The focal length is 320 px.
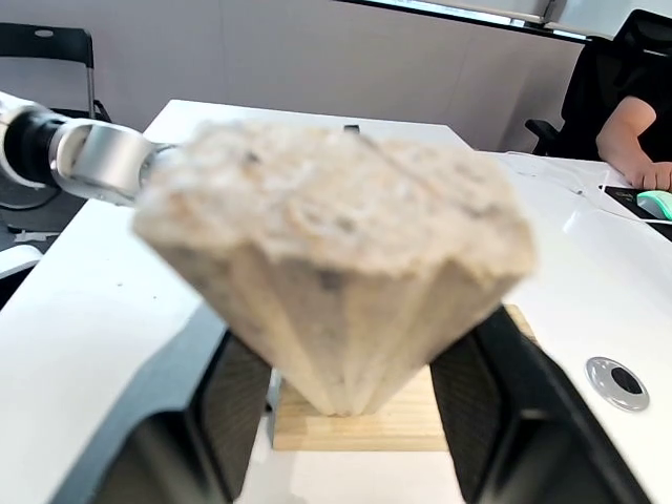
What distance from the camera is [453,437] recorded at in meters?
0.075

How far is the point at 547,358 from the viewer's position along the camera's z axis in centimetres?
6.2

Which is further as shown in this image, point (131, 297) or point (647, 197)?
point (647, 197)

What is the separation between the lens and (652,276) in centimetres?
41.8

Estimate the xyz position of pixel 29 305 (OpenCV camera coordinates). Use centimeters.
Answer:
(-27.5, 3.4, 28.0)

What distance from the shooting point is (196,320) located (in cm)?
6.7

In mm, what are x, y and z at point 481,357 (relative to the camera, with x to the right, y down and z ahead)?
(27, 18, 62)

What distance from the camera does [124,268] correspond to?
0.324m

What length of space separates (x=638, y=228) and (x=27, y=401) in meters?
0.777

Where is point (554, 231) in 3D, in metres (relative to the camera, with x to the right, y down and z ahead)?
(0.318, -0.053, 0.475)

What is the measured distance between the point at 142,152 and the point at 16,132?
3.86 inches

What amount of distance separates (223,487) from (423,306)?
5.4 centimetres

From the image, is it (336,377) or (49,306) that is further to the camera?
(49,306)

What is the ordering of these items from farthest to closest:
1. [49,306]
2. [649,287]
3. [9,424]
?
[649,287] > [49,306] > [9,424]

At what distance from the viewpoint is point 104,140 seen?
0.808 feet

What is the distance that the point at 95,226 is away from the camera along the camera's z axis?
1.199 feet

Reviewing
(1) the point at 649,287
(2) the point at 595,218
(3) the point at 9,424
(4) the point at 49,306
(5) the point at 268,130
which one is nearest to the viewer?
(5) the point at 268,130

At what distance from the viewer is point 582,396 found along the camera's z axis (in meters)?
0.057

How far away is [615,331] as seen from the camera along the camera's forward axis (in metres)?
0.336

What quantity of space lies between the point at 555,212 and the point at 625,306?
203mm

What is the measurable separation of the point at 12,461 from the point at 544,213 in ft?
2.149

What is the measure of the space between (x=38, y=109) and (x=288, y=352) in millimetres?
343

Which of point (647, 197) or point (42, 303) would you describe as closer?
point (42, 303)
